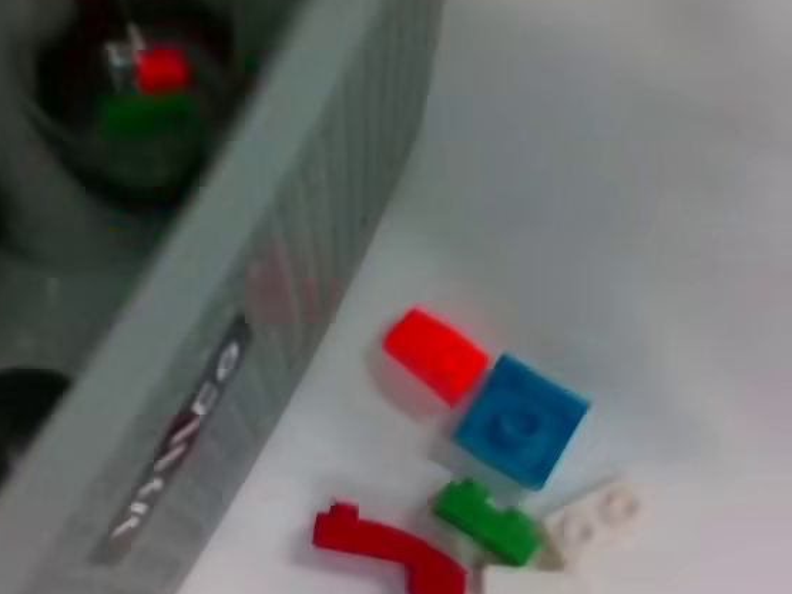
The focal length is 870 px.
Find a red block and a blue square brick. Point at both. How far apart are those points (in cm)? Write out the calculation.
Red block: pixel (423, 344), depth ≈ 28.0 cm
Blue square brick: pixel (517, 428), depth ≈ 27.6 cm
Offset across the image ≈ 3.9 cm
Depth offset = 28.0 - 27.6 = 0.4 cm
Straight-line distance = √(offset across the image² + depth offset²) = √(3.9² + 0.4²) = 3.9 cm
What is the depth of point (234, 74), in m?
0.271
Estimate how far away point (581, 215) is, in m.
0.307
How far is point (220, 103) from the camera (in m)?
0.270
